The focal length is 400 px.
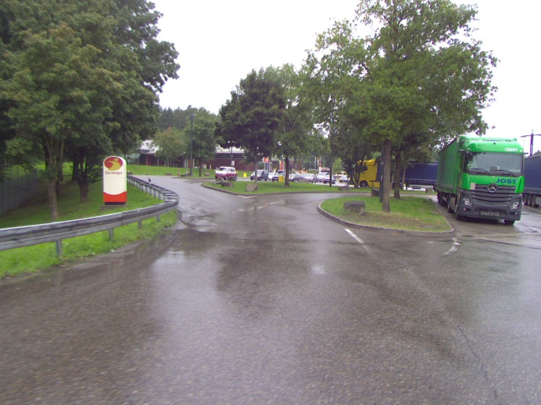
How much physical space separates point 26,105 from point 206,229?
36.7ft

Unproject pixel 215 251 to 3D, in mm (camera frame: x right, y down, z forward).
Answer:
(-1209, 1034, 8889)

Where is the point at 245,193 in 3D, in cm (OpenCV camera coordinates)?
(-182, -66, 2966)

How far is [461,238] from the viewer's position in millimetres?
12133

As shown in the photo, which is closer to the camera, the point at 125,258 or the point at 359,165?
the point at 125,258

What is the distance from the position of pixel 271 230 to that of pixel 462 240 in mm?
5578

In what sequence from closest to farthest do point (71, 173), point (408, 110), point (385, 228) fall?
point (385, 228)
point (408, 110)
point (71, 173)

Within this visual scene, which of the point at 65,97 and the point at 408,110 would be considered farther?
the point at 65,97

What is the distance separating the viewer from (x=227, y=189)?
1261 inches

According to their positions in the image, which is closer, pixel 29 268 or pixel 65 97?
pixel 29 268

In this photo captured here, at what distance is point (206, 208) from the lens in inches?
758

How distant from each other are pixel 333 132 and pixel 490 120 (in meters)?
14.8

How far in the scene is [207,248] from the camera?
30.2ft

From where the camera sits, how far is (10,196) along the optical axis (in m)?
27.5

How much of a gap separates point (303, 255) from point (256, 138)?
27399mm

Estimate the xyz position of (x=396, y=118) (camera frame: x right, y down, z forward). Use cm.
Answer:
(575, -373, 1848)

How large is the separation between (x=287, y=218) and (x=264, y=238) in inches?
197

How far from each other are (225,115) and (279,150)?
9223 millimetres

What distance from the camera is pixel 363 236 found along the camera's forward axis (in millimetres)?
11792

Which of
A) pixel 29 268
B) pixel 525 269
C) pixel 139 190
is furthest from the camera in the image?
pixel 139 190

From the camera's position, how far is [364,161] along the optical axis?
56099mm

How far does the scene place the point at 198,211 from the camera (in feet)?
57.9

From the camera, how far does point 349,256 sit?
8676mm
